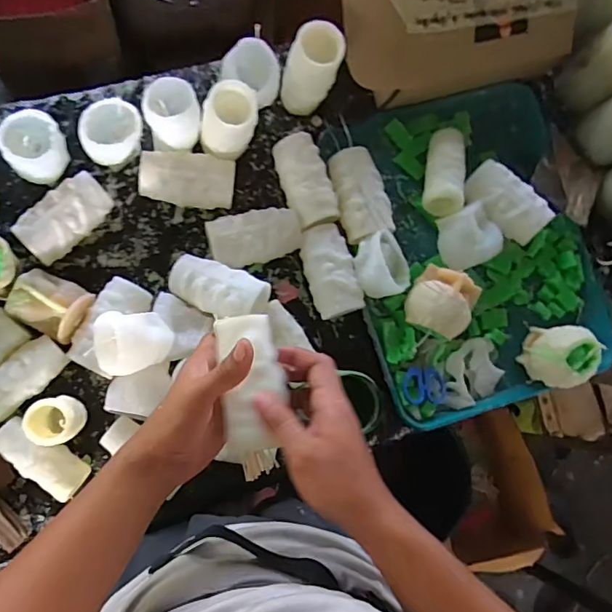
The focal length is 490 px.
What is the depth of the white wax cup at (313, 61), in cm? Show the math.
Endpoints: (328, 21), (294, 115)
Physical span ~ 12.9 cm
Span in pixels = sqrt((328 - 294)**2 + (115 - 21)**2) = 100 px
Depth = focal length * physical span / span in pixels = 490 * 12.9 / 100 = 63.2 cm
